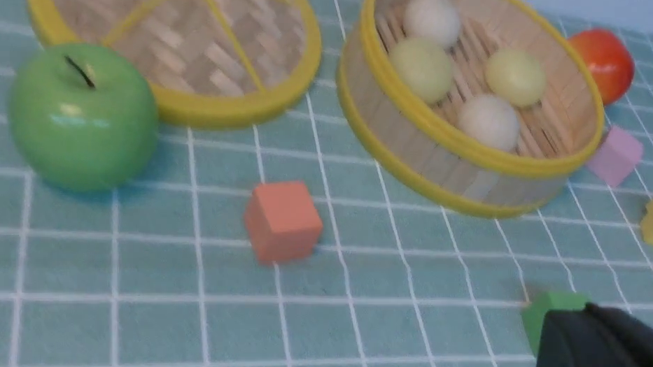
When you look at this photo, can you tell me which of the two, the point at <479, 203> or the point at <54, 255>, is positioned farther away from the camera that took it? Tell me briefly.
Farther: the point at <479, 203>

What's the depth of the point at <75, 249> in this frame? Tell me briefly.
Roughly 357 mm.

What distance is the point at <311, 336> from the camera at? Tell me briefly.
About 384 mm.

